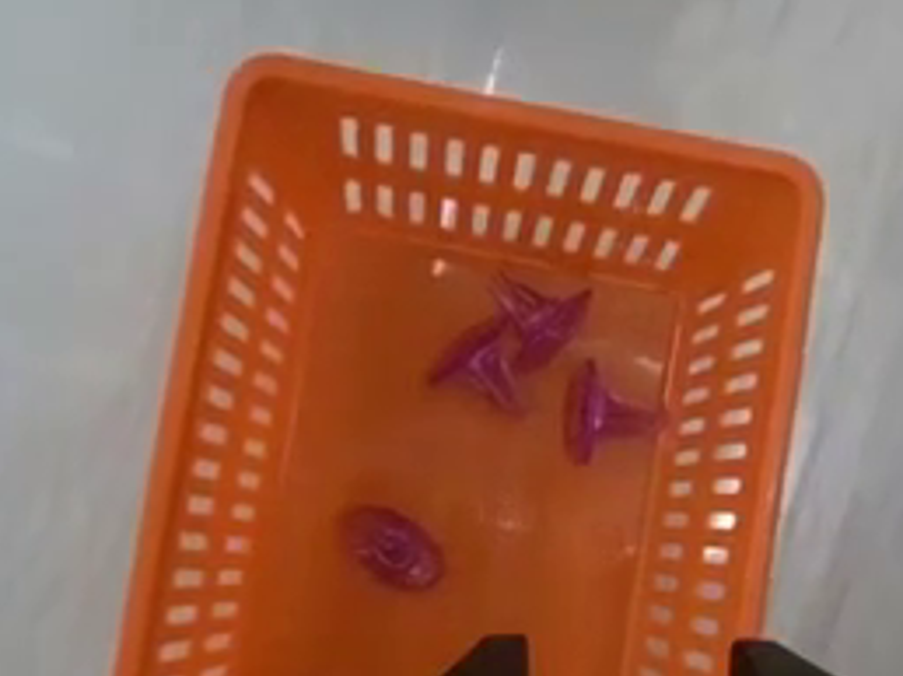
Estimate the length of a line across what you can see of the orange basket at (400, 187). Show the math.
Real size ≈ 11.3 cm
Edge pixels: (154, 467), (769, 567)
Apparent size = √((769 − 154)² + (567 − 467)²) = 623 px
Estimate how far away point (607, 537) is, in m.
0.262
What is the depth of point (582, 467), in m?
0.262
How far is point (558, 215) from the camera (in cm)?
24.1
